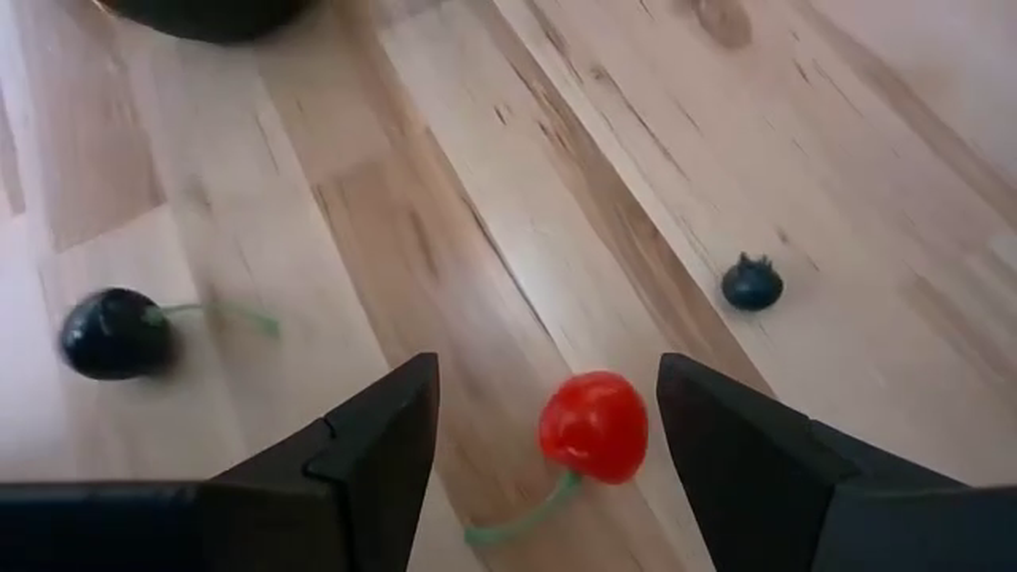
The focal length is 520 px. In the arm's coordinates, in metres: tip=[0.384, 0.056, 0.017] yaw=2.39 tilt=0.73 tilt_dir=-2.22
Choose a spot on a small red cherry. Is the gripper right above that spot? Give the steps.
Small red cherry: at (591, 428)
Spot straight below the gripper: (559, 391)
Offset right in the picture: about 0.007 m
Offset up in the picture: about -0.009 m
Picture right, in the arm's axes = (cos(yaw), sin(yaw)) = (cos(2.39), sin(2.39)) = (-0.731, 0.683)
Picture up, in the arm's axes = (-sin(yaw), cos(yaw)) = (-0.683, -0.731)
Move = offset right * picture right + offset up * picture up = 0.007 * (-0.731, 0.683) + (-0.009) * (-0.683, -0.731) = (0.001, 0.011) m
Target = tip + move = (0.384, 0.056) + (0.001, 0.011) = (0.385, 0.067) m
Distance to move = sqrt(0.001^2 + 0.011^2) = 0.011 m
Lined up (within 0.02 m)? 0.011 < 0.02, so yes
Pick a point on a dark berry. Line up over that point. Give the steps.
Dark berry: at (750, 283)
Spot straight below the gripper: (559, 391)
Offset right in the picture: about 0.052 m
Offset up in the picture: about 0.029 m
Picture right, in the arm's axes = (cos(yaw), sin(yaw)) = (cos(2.39), sin(2.39)) = (-0.731, 0.683)
Picture up, in the arm's axes = (-sin(yaw), cos(yaw)) = (-0.683, -0.731)
Move = offset right * picture right + offset up * picture up = 0.052 * (-0.731, 0.683) + 0.029 * (-0.683, -0.731) = (-0.058, 0.014) m
Target = tip + move = (0.384, 0.056) + (-0.058, 0.014) = (0.326, 0.070) m
Distance to move = sqrt((-0.058)^2 + 0.014^2) = 0.060 m
Lined up to begin with (within 0.02 m)? 0.060 >= 0.02, so no
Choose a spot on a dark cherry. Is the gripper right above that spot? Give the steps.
Dark cherry: at (112, 336)
Spot straight below the gripper: (559, 391)
Offset right in the picture: about -0.118 m
Offset up in the picture: about 0.015 m
Picture right, in the arm's axes = (cos(yaw), sin(yaw)) = (cos(2.39), sin(2.39)) = (-0.731, 0.683)
Picture up, in the arm's axes = (-sin(yaw), cos(yaw)) = (-0.683, -0.731)
Move = offset right * picture right + offset up * picture up = -0.118 * (-0.731, 0.683) + 0.015 * (-0.683, -0.731) = (0.076, -0.092) m
Target = tip + move = (0.384, 0.056) + (0.076, -0.092) = (0.460, -0.036) m
Distance to move = sqrt(0.076^2 + (-0.092)^2) = 0.119 m
Lined up (within 0.02 m)? 0.119 >= 0.02, so no
